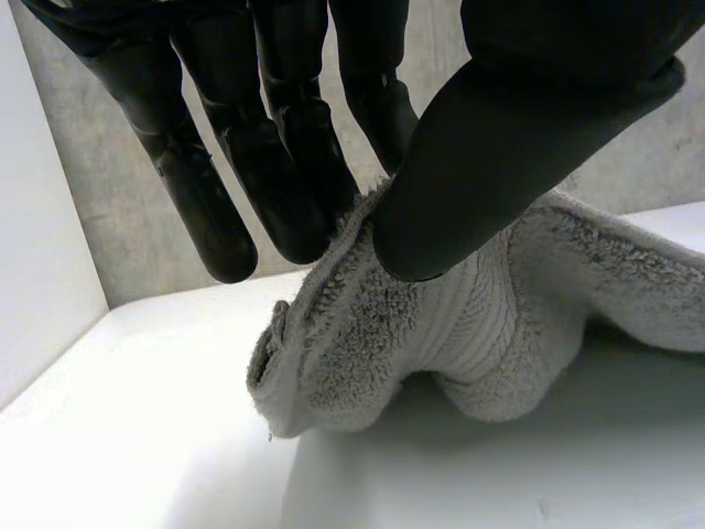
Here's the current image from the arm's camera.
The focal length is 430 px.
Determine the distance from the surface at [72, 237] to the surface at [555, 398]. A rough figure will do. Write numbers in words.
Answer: Six hundred twenty-eight millimetres.
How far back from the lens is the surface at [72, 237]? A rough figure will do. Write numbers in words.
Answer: Six hundred millimetres.
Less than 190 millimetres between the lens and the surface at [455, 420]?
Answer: No.
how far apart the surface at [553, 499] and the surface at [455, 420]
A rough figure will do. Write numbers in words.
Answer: Seventy-nine millimetres.
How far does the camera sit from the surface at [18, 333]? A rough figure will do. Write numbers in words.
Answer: Four hundred sixty-one millimetres.
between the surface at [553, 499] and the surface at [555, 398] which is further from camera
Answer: The surface at [555, 398].
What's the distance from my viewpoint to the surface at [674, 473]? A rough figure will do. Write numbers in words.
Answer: Two hundred twenty-seven millimetres.
